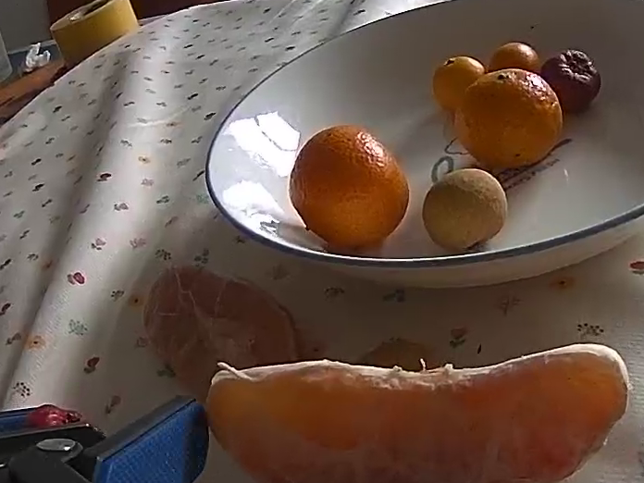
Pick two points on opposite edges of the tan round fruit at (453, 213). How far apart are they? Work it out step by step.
Real span ≈ 2.8 cm
Opposite edges: (425, 228), (502, 189)
Span in pixels = sqrt((502 - 425)^2 + (228 - 189)^2) = 86 px
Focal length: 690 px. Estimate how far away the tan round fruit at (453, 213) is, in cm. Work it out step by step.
Depth = focal length * real span / span in pixels = 690 * 2.8 / 86 = 22.5 cm
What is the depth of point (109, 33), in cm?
55.1
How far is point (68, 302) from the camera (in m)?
0.251
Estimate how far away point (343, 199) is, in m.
0.224
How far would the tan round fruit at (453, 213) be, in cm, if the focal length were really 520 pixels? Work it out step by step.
Depth = focal length * real span / span in pixels = 520 * 2.8 / 86 = 16.9 cm
